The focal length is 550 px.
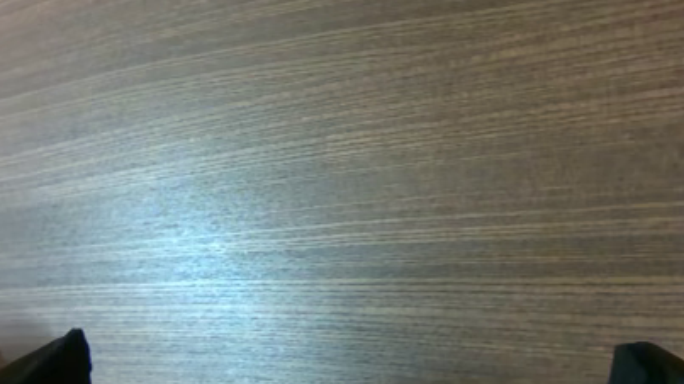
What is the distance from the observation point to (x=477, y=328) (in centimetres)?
23.6

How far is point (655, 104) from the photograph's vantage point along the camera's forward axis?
0.705 feet

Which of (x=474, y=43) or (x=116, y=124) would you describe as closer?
(x=474, y=43)

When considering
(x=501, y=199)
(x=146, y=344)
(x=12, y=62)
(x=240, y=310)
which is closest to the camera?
(x=501, y=199)

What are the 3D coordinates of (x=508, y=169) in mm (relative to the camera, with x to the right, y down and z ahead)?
(73, -10, 237)

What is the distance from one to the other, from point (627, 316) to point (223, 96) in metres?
0.226

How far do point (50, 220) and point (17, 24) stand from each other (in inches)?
5.91

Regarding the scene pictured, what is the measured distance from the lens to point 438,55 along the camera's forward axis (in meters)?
0.256

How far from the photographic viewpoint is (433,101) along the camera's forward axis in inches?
10.04

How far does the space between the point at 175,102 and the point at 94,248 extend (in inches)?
4.01

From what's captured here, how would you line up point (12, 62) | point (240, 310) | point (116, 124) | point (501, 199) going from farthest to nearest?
point (12, 62) > point (116, 124) > point (240, 310) > point (501, 199)

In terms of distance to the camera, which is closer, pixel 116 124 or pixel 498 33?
pixel 498 33

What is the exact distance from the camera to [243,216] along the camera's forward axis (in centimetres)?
29.3

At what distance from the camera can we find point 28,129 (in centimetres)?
37.5

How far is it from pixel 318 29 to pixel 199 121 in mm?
86

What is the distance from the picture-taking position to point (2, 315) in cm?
36.5

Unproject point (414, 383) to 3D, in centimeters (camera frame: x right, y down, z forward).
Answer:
(3.2, 8.4, 24.5)

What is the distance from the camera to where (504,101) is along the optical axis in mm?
241

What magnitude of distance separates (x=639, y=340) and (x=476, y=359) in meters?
0.064

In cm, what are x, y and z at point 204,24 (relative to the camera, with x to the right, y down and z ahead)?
(-8.0, -9.8, 31.9)

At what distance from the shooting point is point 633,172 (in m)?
0.216

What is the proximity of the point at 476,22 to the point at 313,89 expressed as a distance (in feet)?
0.287

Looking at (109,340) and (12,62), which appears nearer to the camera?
(109,340)
